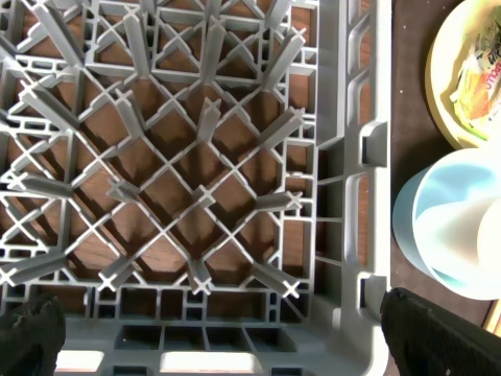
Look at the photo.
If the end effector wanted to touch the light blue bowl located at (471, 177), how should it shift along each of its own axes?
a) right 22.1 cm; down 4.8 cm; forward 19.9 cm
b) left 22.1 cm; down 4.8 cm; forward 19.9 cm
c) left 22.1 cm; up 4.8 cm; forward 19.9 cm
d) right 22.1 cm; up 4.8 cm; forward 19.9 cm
a
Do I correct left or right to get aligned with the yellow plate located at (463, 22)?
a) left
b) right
b
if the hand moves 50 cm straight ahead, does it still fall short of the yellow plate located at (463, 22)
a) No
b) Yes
a
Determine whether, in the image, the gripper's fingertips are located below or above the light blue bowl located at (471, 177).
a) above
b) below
b
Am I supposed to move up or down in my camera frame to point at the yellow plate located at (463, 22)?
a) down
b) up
b
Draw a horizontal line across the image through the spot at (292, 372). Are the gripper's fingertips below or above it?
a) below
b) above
b
